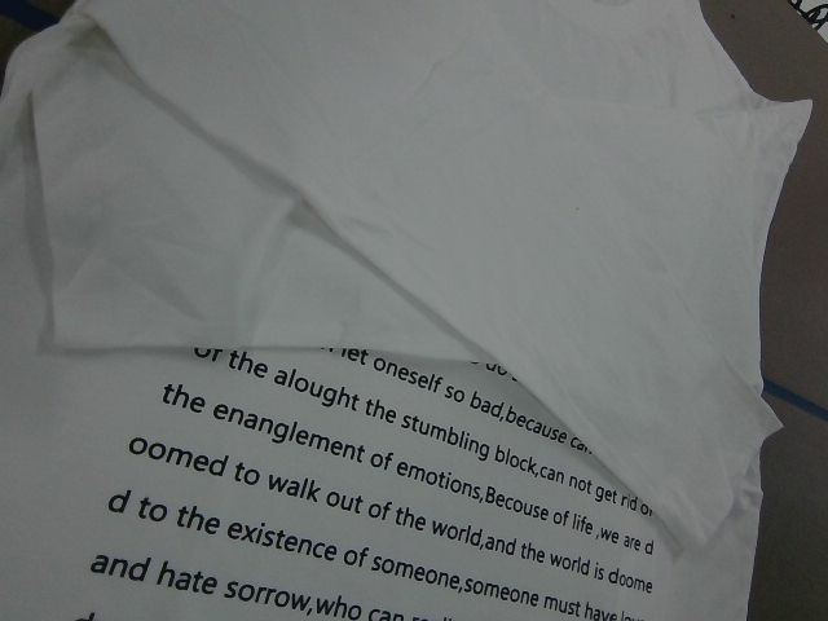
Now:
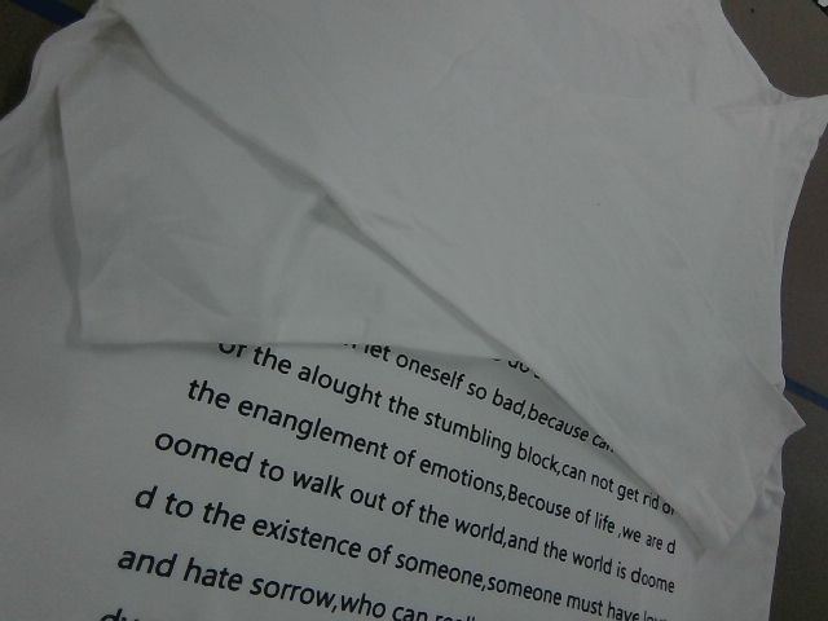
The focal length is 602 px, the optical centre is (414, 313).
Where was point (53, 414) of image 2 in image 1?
[26, 419]
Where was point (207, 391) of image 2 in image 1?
[182, 395]
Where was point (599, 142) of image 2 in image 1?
[578, 147]
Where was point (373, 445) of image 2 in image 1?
[350, 448]
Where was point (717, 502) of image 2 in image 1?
[695, 503]
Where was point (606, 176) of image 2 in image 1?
[585, 180]
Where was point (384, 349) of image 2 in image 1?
[362, 353]
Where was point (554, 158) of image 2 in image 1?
[533, 162]
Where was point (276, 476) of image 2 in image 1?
[251, 480]
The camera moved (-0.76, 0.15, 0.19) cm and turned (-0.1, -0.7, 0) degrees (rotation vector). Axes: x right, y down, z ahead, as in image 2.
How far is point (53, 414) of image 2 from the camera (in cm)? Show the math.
Same point in image 1: (26, 419)
Lens distortion: small
Without the rotation = (26, 419) rotated by (0.1, 0.7, 0) degrees = (36, 417)
Disparity in x = 36 − 53 = -17 px
Pixels from centre = 36 − 414 = -378 px
Depth = (focal length × move right − pixels from centre × move ahead) ÷ disparity = (602 × (-0.76) − (-378) × 0.19) ÷ (-17) = (-457.52 − (-71.82)) ÷ (-17) = -385.7 ÷ (-17) = 22.7 cm
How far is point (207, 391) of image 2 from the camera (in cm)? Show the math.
Same point in image 1: (182, 395)
Lens distortion: small
Without the rotation = (182, 395) rotated by (0.1, 0.7, 0) degrees = (190, 394)
Disparity in x = 190 − 207 = -17 px
Pixels from centre = 190 − 414 = -224 px
Depth = (focal length × move right − pixels from centre × move ahead) ÷ disparity = (602 × (-0.76) − (-224) × 0.19) ÷ (-17) = (-457.52 − (-42.56)) ÷ (-17) = -414.96 ÷ (-17) = 24.4 cm
